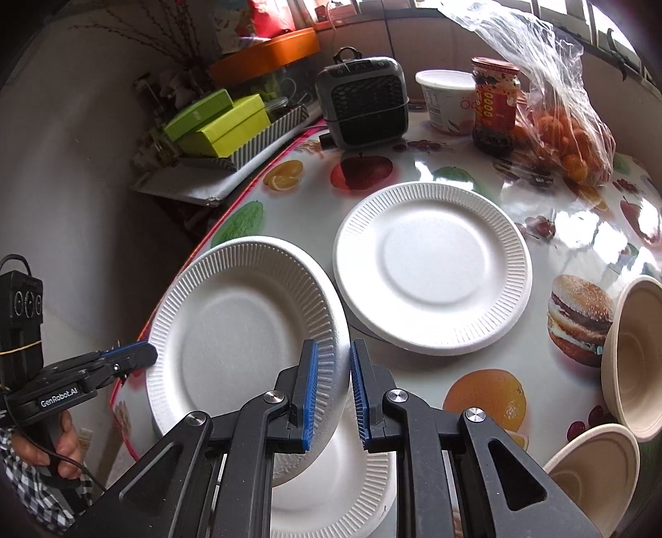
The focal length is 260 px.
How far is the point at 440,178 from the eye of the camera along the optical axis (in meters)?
0.264

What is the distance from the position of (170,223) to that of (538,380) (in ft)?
4.020

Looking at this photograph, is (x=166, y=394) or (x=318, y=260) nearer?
(x=166, y=394)

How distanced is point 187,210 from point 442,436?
1.047 metres

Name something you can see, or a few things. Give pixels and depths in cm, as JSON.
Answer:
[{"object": "white tub", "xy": [447, 99], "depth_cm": 26.6}, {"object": "grey heater", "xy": [364, 104], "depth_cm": 26.8}, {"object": "white ribbed paper plate", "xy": [244, 331], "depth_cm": 16.2}, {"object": "red jar", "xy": [495, 104], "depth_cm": 20.6}]

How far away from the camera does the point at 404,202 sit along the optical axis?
238 millimetres

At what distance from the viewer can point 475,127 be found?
10.38 inches

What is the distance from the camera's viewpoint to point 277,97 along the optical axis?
49.0cm

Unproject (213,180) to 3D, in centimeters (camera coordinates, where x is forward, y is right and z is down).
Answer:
(45.2, -24.0, -20.6)

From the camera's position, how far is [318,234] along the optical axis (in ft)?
0.878

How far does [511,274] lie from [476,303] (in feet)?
0.140

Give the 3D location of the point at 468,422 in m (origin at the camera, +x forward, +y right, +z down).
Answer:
(0.061, 0.042, 0.043)

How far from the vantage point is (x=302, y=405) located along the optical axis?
0.246ft

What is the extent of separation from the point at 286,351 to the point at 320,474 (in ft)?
0.322

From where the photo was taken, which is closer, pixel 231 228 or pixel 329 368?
pixel 329 368

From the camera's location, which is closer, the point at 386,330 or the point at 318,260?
the point at 386,330

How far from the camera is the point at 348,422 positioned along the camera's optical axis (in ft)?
0.522

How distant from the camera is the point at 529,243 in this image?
18.9 centimetres
